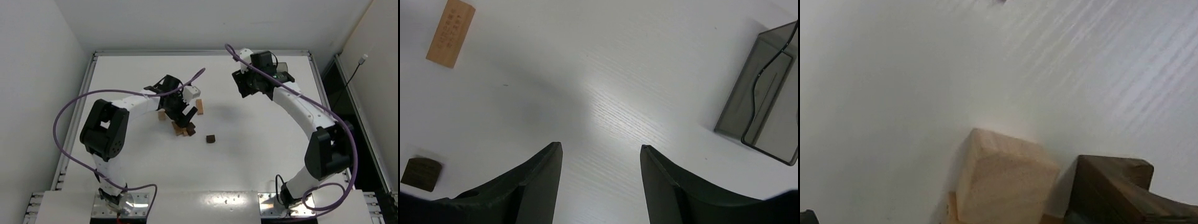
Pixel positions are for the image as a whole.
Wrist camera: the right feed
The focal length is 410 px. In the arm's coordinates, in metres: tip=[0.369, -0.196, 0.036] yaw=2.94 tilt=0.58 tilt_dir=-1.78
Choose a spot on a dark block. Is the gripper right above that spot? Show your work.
Dark block: at (1147, 208)
Going straight down, the gripper lands at: (940, 200)
Offset right in the image ≈ 0.063 m
Offset up in the image ≈ 0.014 m
Image right, in the arm's axes = (cos(yaw), sin(yaw)) = (cos(2.94), sin(2.94)) = (-0.980, 0.200)
Image up, in the arm's axes = (-sin(yaw), cos(yaw)) = (-0.200, -0.980)
Move = offset right × image right + offset up × image up = 0.063 × (-0.980, 0.200) + 0.014 × (-0.200, -0.980) = (-0.065, -0.001) m
Goal = tip + move = (0.369, -0.196) + (-0.065, -0.001) = (0.304, -0.197) m
Length of the move = √((-0.065)² + (-0.001)²) = 0.065 m
Lined up (within 0.02 m)? 0.065 ≥ 0.02, so no
